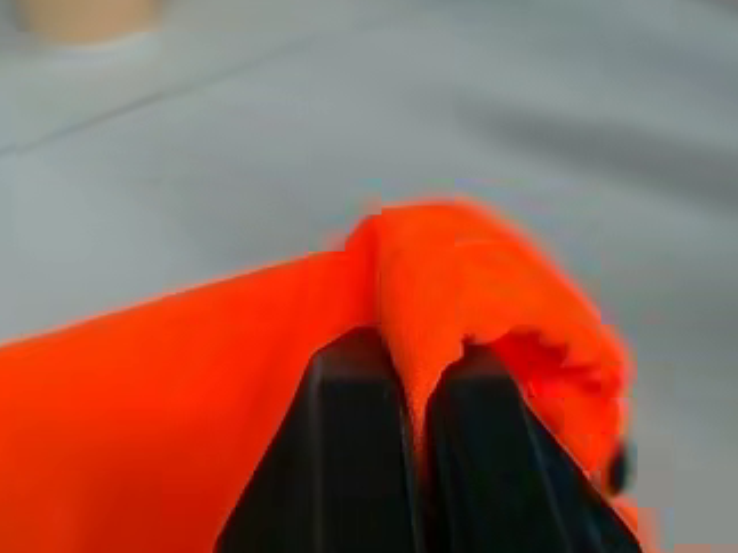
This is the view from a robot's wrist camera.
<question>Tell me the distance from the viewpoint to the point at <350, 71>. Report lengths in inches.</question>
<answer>15.1 in</answer>
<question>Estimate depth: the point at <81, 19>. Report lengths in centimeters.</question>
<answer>37.5 cm</answer>
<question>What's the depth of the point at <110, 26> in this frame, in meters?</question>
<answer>0.383 m</answer>
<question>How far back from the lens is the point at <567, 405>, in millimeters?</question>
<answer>102 mm</answer>
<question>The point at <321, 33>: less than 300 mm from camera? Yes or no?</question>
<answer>No</answer>
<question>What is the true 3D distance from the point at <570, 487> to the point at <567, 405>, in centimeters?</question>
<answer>3.5 cm</answer>
